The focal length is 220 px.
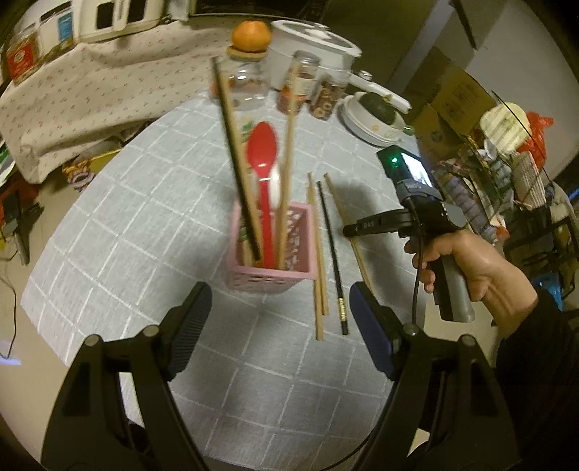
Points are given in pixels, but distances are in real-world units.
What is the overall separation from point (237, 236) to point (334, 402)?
0.818ft

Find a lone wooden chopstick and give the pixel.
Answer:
(347, 221)

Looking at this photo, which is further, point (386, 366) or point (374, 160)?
point (374, 160)

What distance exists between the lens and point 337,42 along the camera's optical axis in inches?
15.90

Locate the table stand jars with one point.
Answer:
(300, 83)

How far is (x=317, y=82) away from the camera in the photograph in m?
0.434

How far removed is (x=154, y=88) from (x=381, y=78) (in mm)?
774

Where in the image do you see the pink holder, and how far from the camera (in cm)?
(271,274), 18.7 cm

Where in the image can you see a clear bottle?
(246, 86)

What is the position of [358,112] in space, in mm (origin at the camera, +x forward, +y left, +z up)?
(450, -185, 273)

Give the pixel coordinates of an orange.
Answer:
(251,34)

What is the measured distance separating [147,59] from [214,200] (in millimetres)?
479

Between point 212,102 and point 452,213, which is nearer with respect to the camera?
point 452,213

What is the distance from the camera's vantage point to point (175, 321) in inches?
3.12

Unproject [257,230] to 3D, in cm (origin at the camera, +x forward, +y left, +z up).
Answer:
(21.5, 2.1, -0.2)

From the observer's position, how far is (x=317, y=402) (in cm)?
21.7

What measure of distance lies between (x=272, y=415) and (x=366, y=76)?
28.75 inches

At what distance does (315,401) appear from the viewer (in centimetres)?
21.7

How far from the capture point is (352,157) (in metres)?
0.448

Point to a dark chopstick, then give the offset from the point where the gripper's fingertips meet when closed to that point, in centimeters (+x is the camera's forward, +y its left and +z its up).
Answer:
(235, 159), offset (4.4, 3.6, 9.1)

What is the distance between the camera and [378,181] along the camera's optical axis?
43.6cm

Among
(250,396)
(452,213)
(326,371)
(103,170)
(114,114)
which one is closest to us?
(452,213)

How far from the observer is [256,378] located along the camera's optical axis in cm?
21.9
